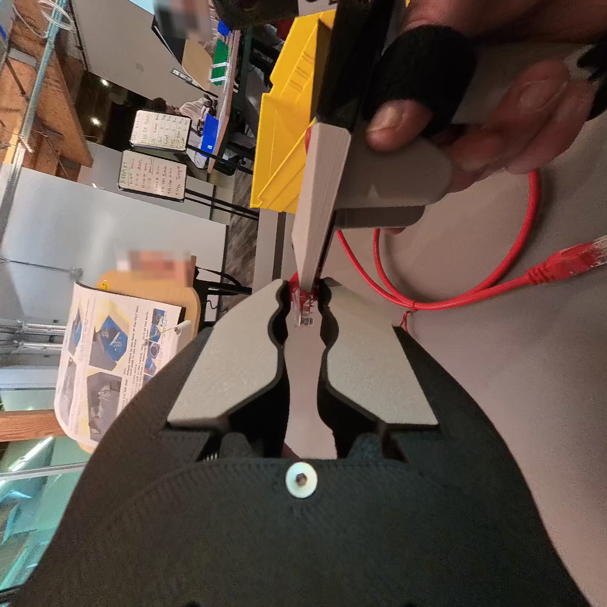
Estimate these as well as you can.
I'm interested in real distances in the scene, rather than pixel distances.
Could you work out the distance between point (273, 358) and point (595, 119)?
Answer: About 22.7 cm
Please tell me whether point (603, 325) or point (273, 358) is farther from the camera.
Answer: Point (603, 325)
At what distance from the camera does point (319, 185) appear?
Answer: About 10.0 cm
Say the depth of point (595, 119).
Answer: About 14.7 cm
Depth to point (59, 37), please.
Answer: About 457.7 cm
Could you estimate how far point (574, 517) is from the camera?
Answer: About 13.3 cm
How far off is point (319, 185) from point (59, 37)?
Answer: About 785.7 cm
